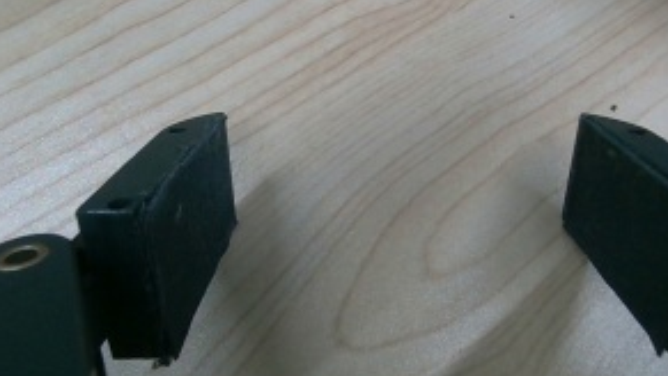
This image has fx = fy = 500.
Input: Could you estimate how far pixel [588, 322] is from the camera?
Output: Pixel [588, 322] sits about 94 mm away.
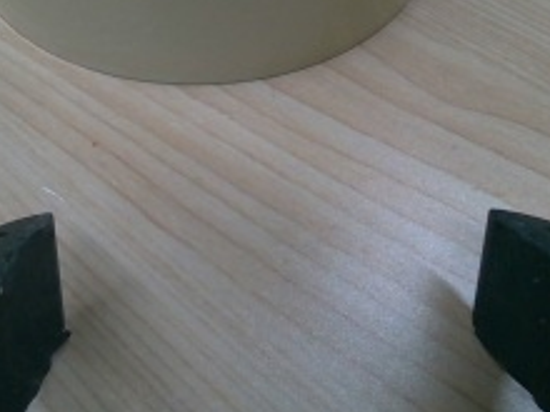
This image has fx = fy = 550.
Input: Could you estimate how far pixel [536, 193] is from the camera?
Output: Pixel [536, 193] sits about 121 mm away.
